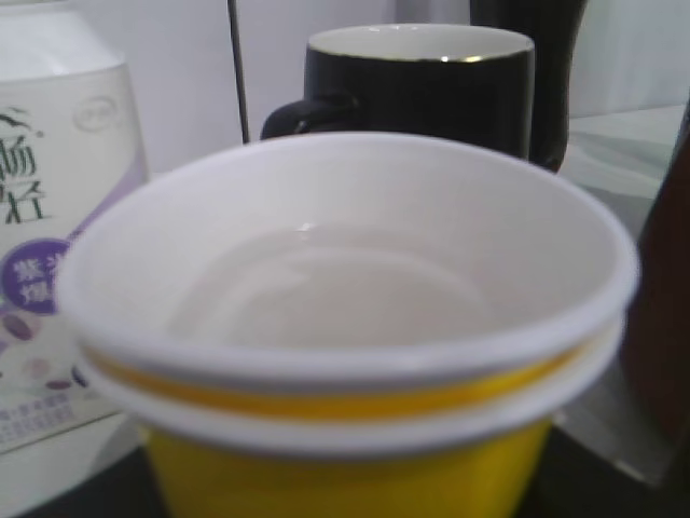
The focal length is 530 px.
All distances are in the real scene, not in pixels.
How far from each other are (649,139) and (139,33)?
337 millimetres

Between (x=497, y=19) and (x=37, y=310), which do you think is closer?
(x=37, y=310)

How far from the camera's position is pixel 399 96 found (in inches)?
6.36

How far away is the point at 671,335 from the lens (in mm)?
125

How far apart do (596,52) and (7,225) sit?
40.7 centimetres

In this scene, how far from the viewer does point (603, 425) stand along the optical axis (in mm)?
143

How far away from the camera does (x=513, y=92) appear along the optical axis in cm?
17.1

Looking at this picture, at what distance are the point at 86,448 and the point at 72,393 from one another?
15mm

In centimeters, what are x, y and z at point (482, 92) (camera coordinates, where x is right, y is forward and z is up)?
(4.2, 16.3, 4.6)

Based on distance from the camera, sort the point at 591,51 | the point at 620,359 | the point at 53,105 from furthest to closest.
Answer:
the point at 591,51 → the point at 620,359 → the point at 53,105

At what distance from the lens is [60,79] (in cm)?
11.1

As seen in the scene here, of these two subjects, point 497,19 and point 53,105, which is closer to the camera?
point 53,105

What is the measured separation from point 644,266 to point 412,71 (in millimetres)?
83

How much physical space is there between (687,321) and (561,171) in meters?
0.220

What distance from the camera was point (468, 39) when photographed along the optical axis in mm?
211

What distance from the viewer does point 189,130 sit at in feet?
1.050

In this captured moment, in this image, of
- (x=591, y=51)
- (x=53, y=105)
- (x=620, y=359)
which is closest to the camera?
(x=53, y=105)

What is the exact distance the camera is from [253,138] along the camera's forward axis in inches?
13.29

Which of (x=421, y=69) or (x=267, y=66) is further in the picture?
(x=267, y=66)

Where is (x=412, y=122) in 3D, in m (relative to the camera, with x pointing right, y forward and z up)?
(0.021, 0.164, 0.037)

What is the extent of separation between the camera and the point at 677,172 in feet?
0.425

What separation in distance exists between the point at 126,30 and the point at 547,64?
0.217 m

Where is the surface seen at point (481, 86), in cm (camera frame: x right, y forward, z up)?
(4.2, 16.3, 4.7)
